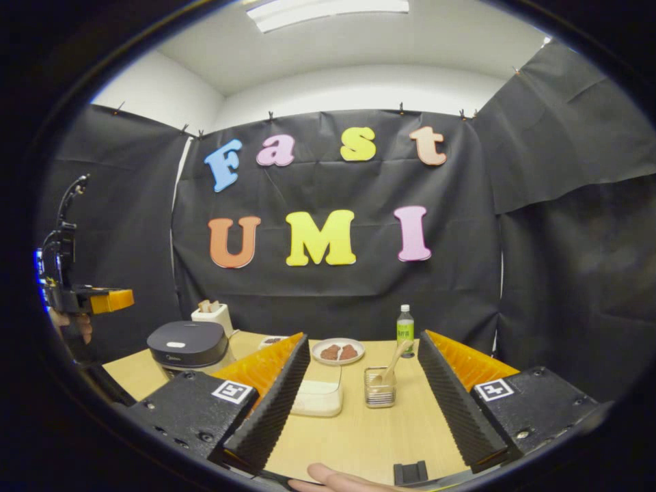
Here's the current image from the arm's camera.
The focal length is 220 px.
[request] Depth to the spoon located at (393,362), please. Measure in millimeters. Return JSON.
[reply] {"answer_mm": 463}
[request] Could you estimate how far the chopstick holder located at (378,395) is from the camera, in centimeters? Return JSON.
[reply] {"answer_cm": 40.5}
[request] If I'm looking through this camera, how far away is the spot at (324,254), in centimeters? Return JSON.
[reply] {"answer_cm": 112.8}
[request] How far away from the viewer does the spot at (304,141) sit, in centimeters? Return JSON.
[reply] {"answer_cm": 118.2}
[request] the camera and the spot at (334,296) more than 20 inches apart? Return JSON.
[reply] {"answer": true}
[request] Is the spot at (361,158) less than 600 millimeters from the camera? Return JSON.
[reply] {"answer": false}
